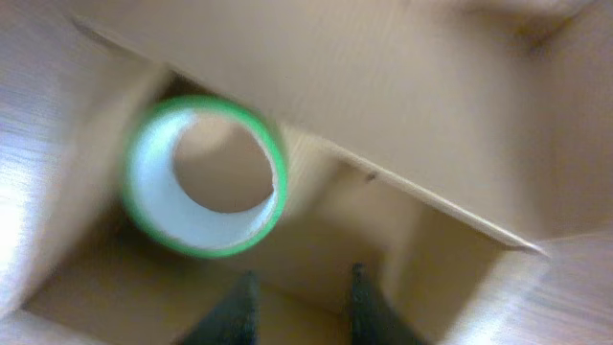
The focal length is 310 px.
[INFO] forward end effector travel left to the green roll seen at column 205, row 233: 9.1 centimetres
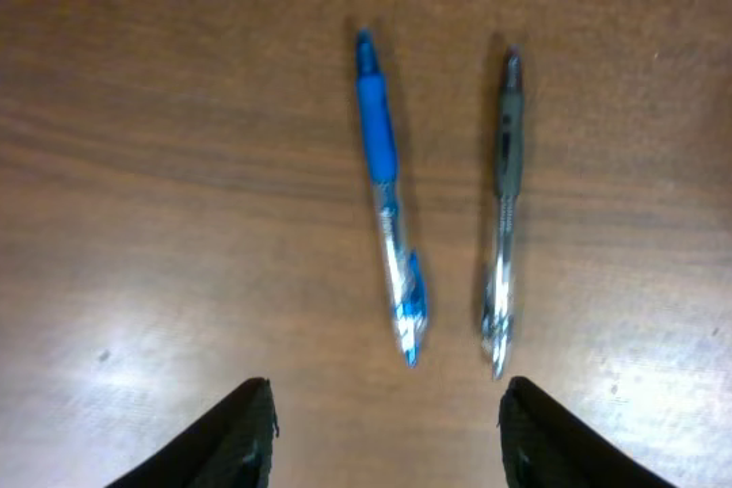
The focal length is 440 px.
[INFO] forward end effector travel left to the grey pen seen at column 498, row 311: 9.3 centimetres
